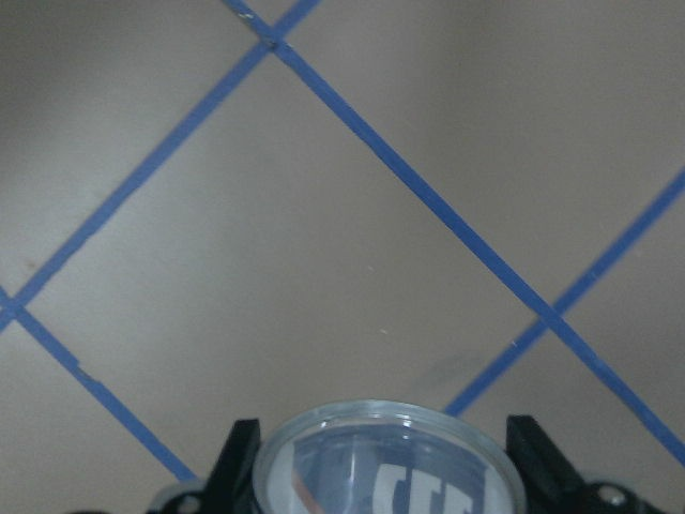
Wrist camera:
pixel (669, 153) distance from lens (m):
0.308
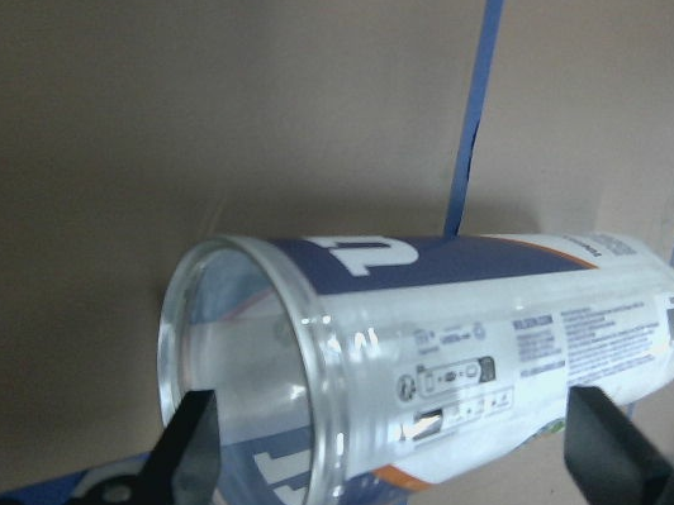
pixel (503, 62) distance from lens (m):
0.233
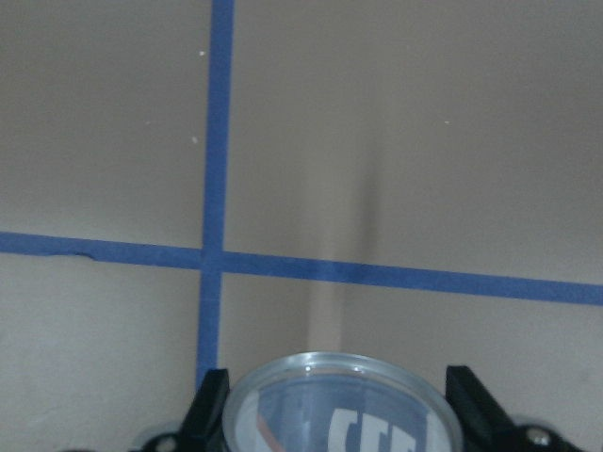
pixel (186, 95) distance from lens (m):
0.199
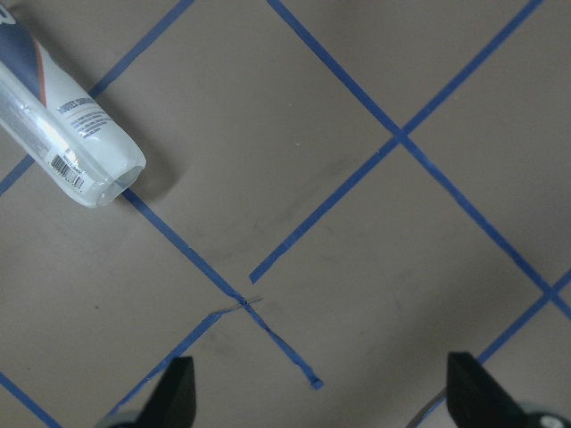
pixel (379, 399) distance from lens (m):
0.448
